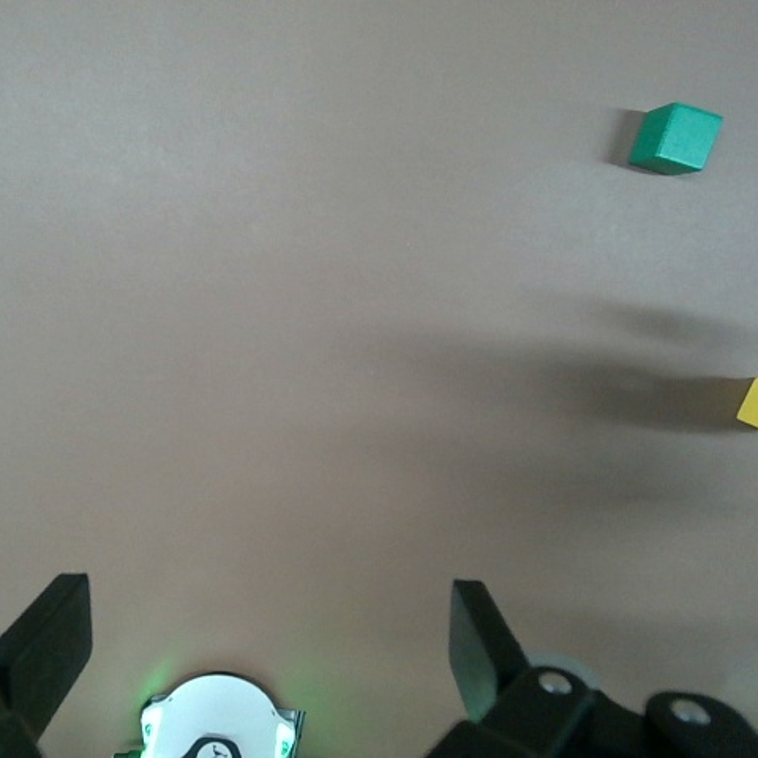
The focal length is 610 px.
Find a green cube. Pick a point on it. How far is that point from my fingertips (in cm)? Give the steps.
Where the fingertips would meet: pixel (270, 616), depth ≈ 16.4 cm
Green cube: pixel (675, 141), depth ≈ 55.8 cm
Forward = object depth - fingertip depth = 55.8 - 16.4 = 39.4 cm
Right of the fingertips ≈ 34.7 cm
Down from the fingertips ≈ -28.7 cm
Total distance = √(forward² + right² + down²) = √(39.4² + 34.7² + (-28.7)²) = 59.8 cm
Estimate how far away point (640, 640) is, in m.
0.745
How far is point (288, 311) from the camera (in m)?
0.636
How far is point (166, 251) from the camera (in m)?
0.619
